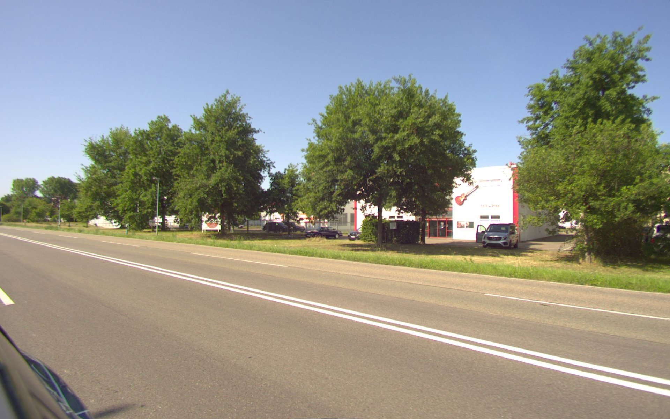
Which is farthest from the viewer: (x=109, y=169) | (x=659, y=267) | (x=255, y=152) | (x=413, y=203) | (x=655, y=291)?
(x=109, y=169)

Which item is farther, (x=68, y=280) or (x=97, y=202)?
(x=97, y=202)

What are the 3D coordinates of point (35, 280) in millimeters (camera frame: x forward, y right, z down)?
(8317, -7040, 1686)

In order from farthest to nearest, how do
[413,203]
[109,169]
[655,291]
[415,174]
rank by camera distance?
[109,169], [413,203], [415,174], [655,291]

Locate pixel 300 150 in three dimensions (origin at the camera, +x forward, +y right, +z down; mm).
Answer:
(21250, -1763, -3413)

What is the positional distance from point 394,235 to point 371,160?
9140mm

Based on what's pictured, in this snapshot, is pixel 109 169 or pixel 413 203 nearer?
pixel 413 203

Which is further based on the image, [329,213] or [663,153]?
[329,213]

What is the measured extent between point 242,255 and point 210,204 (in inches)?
745

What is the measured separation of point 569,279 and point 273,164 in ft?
108

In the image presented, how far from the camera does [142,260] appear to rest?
1214cm

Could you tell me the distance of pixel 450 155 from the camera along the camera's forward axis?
1894 centimetres

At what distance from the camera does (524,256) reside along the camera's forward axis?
66.6 ft

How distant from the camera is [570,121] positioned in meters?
18.6

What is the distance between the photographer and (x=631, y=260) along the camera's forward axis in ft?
56.3

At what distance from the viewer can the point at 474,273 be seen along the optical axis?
33.4 feet

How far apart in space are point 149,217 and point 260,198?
49.0 ft

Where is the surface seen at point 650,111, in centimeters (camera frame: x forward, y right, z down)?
(2057, 1898, -558)

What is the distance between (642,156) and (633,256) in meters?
6.72

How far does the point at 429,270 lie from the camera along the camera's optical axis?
36.0 ft

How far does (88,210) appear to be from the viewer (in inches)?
2046

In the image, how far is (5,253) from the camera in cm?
1558

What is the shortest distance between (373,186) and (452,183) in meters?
5.71
